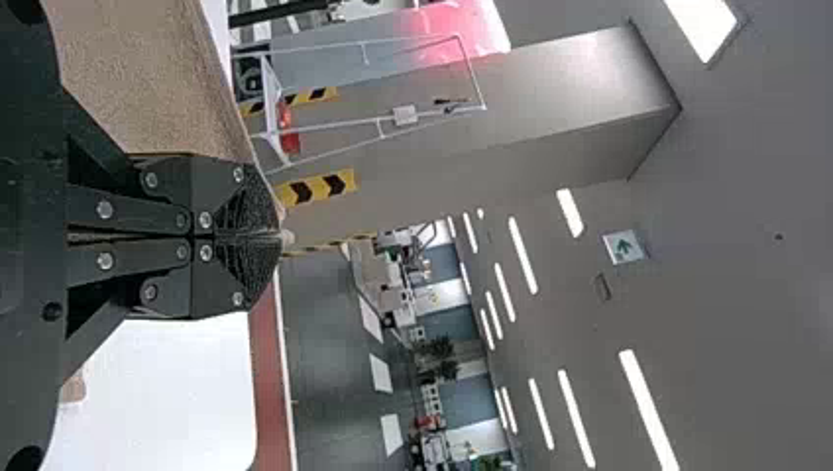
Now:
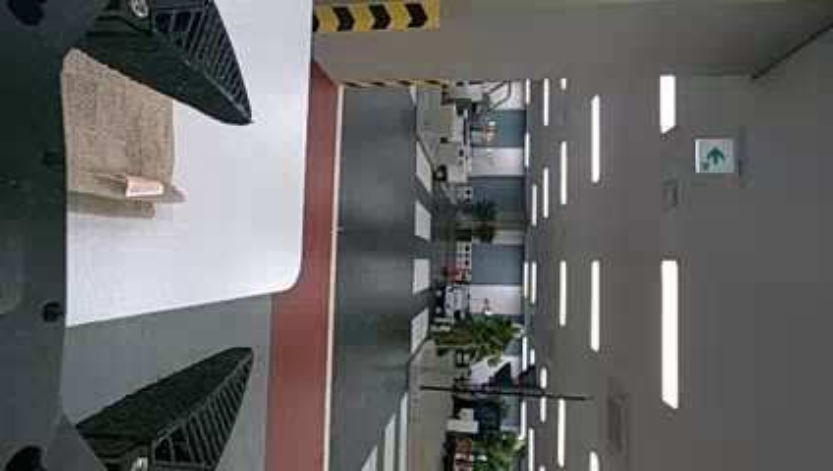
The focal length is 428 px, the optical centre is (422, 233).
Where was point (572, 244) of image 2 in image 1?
[534, 359]
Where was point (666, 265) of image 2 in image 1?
[625, 357]
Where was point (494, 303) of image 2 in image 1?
[476, 444]
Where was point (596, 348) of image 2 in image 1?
[592, 464]
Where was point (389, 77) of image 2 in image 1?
[320, 241]
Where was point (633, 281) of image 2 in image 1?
[601, 381]
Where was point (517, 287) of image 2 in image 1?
[495, 419]
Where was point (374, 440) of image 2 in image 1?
out of view
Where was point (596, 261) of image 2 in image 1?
[561, 370]
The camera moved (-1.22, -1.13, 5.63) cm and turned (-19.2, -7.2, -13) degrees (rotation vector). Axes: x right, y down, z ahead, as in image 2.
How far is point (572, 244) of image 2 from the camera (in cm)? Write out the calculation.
Match in image 1: (534, 359)
Lens distortion: small
With the camera's turn undone = (534, 359) rotated by (19.2, 7.2, 13) degrees = (571, 243)
Disparity in x = 571 - 572 = -1 px, too small to triangulate
Depth ≈ 770.6 cm
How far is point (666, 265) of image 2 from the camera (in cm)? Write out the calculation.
Match in image 1: (625, 357)
Lens distortion: small
With the camera's turn undone = (625, 357) rotated by (19.2, 7.2, 13) degrees = (663, 263)
Disparity in x = 663 - 666 = -3 px, too small to triangulate
Depth ≈ 376.0 cm
